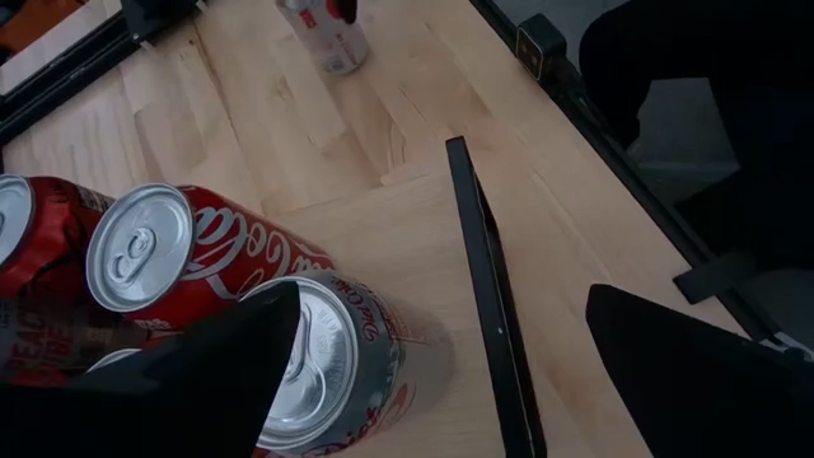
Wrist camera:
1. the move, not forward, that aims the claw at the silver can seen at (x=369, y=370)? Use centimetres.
2 centimeters left and 3 centimeters down
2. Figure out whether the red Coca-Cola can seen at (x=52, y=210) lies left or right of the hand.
left
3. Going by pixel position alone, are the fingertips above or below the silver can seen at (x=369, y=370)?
above
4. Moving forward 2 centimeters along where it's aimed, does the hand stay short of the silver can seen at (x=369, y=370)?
nope
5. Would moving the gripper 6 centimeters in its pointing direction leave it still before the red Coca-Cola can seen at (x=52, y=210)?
yep
